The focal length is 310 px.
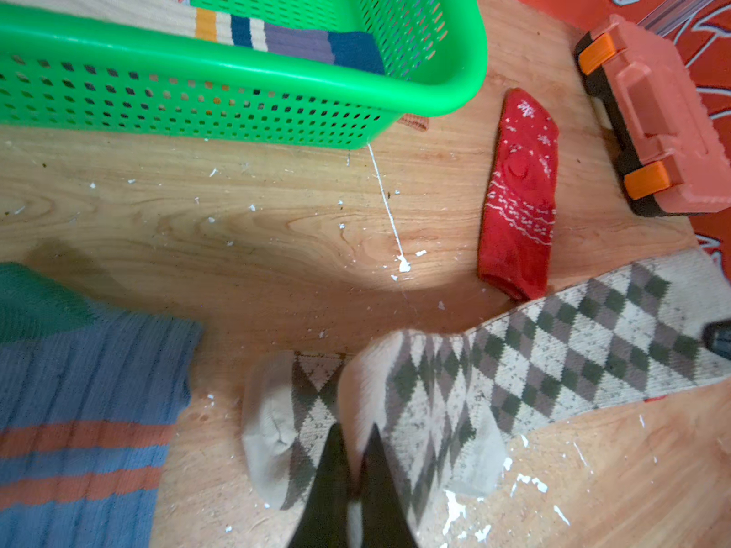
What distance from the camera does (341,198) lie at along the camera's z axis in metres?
0.234

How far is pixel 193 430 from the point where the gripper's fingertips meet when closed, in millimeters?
113

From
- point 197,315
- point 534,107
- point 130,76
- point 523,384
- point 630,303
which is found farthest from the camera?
point 534,107

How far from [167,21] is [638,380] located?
1.227ft

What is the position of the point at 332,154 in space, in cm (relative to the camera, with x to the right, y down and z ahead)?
(-2.6, -8.9, 24.0)

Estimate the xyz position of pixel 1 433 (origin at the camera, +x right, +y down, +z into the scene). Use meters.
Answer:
(-0.143, 0.059, 0.116)

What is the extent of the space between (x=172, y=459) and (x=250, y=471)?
0.129ft

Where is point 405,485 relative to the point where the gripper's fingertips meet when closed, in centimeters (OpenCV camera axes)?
(1.7, 1.7, 0.7)

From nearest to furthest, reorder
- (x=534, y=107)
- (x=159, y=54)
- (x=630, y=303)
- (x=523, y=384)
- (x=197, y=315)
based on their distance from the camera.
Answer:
1. (x=159, y=54)
2. (x=197, y=315)
3. (x=523, y=384)
4. (x=630, y=303)
5. (x=534, y=107)

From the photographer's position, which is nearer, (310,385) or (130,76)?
(130,76)

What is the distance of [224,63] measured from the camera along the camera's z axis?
11.1 cm

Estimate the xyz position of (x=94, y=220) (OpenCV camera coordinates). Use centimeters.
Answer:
(-15.0, -2.8, 16.2)

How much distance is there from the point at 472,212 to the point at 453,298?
86 mm

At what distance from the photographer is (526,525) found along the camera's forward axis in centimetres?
23.4

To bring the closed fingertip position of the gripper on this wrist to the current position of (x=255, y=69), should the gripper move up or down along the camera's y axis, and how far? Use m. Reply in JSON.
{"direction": "up", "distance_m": 0.123}

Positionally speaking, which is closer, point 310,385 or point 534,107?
point 310,385

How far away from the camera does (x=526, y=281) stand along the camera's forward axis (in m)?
0.283

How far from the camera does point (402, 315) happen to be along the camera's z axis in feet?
0.763

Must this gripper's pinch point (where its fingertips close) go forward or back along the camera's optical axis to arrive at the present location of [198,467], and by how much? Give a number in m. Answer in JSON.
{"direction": "forward", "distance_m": 0.062}

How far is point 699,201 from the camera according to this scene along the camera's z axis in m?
0.393

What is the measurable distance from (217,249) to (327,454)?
5.75 inches

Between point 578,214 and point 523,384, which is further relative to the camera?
point 578,214

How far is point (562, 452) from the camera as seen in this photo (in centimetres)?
26.7

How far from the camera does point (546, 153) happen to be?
351mm

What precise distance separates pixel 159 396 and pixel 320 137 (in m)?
0.170

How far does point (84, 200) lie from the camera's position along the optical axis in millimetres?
162

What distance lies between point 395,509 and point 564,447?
0.897ft
